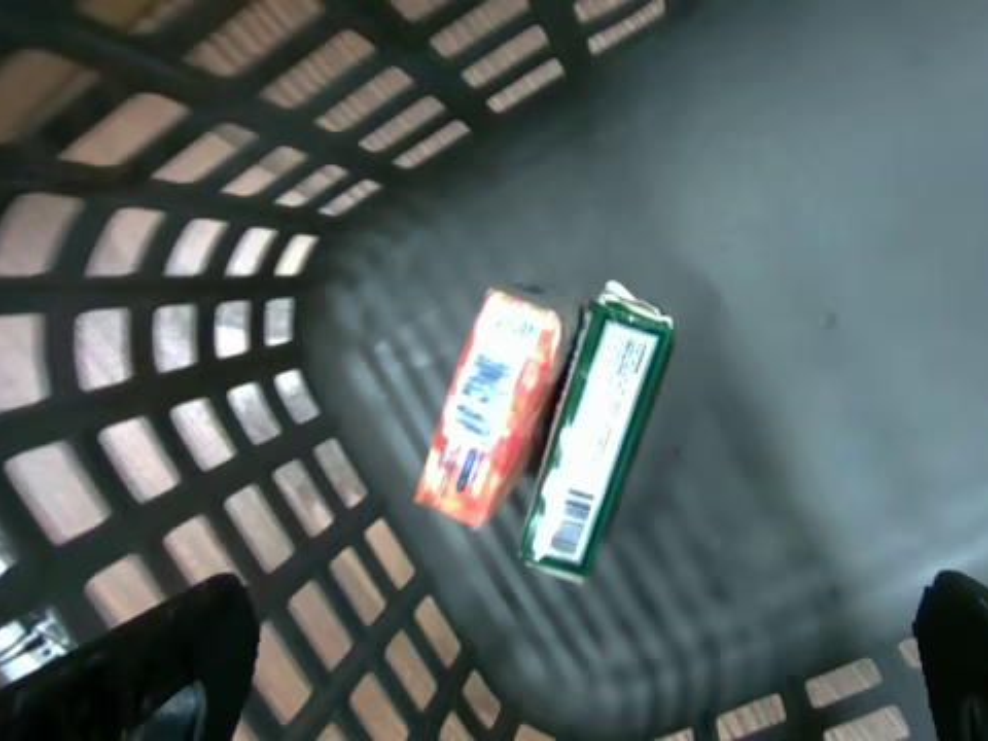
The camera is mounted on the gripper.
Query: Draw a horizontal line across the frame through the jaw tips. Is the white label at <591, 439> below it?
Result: No.
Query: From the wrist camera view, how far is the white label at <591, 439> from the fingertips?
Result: roughly 12.2 centimetres
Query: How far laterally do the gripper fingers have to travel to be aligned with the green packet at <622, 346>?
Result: It's 1.1 centimetres to the right.
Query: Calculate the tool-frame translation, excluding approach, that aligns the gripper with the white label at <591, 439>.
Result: It's 0.1 centimetres to the right and 4.3 centimetres down in the gripper's frame.
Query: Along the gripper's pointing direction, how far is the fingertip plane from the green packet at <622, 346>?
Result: Around 12.2 centimetres forward.
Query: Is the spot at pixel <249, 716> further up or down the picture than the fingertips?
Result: In the picture, the spot at pixel <249, 716> appears further down.
